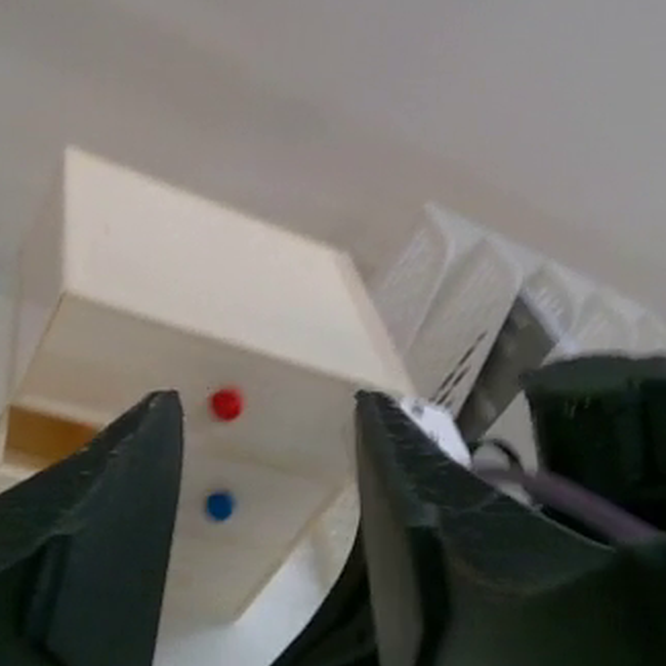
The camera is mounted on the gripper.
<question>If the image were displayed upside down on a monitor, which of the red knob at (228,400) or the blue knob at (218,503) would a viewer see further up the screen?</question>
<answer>The blue knob.</answer>
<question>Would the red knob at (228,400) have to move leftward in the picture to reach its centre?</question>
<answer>No.</answer>
